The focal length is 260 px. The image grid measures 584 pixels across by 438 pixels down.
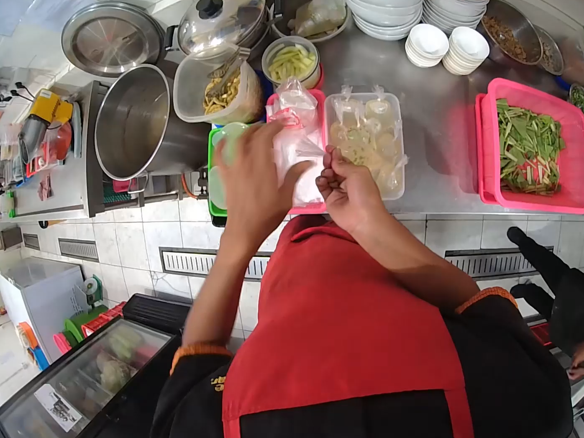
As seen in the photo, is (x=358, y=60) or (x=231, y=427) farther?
(x=358, y=60)

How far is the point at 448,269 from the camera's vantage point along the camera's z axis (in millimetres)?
309

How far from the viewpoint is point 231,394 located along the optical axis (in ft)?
0.634

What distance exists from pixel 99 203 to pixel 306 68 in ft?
3.273

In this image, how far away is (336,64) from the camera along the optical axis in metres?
0.571

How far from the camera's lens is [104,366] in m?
1.183

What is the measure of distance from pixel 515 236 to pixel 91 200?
2417 millimetres

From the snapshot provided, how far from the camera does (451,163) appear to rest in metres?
0.542

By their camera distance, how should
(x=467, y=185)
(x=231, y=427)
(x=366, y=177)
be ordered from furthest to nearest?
(x=467, y=185)
(x=366, y=177)
(x=231, y=427)

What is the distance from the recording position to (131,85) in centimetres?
79.9

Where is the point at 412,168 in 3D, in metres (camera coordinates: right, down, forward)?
(0.288, -0.124, 0.563)

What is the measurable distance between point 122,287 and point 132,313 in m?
0.662

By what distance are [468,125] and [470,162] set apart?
0.100 m

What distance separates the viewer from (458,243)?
4.499 feet

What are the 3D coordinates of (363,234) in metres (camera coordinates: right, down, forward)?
(0.090, 0.019, 0.318)

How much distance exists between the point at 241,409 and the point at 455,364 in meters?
0.187

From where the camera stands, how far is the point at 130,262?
2034 mm

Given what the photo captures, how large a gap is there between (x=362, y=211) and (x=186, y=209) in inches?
66.35

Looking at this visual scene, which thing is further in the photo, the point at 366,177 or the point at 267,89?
the point at 267,89

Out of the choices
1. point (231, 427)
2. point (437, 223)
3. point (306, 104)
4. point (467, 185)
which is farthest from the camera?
point (437, 223)

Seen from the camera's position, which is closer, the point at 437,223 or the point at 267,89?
the point at 267,89

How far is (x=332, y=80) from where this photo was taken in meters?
0.584

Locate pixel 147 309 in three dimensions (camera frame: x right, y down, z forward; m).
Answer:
(-1.197, 0.722, 1.770)
